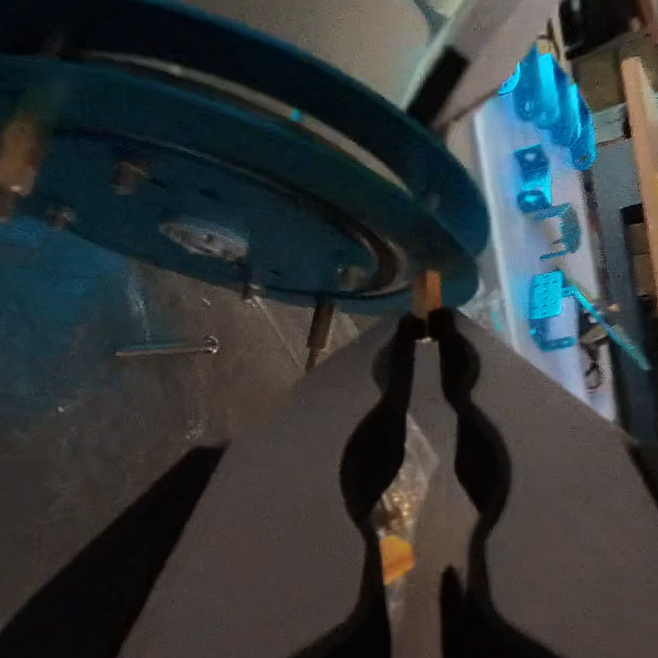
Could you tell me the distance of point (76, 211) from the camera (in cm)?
15.5

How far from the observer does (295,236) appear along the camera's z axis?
0.467 ft

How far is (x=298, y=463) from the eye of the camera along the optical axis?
0.302 ft

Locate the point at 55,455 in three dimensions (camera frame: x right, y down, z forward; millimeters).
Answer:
(-67, 34, 183)

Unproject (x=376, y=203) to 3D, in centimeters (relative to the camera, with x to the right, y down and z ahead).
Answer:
(1.0, -2.1, 12.1)

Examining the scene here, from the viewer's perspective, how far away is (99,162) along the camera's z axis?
12.9cm

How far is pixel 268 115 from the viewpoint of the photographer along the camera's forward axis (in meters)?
0.11

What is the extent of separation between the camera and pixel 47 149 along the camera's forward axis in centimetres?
12.6

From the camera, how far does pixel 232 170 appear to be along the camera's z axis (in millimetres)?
121

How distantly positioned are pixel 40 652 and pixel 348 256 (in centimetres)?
9.6

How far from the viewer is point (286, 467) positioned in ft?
0.30

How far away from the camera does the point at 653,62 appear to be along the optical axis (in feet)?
13.60

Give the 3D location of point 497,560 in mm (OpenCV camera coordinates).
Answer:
(20, 27, 73)
